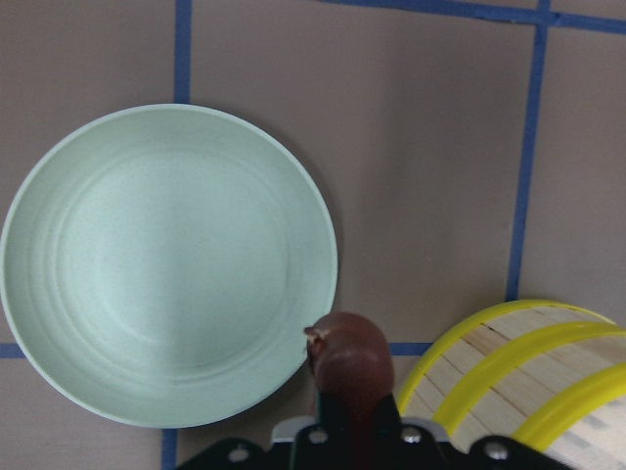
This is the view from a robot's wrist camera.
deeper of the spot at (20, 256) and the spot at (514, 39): The spot at (514, 39)
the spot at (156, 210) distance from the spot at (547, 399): 0.25 metres
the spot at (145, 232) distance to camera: 0.29 metres
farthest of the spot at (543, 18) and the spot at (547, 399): The spot at (543, 18)
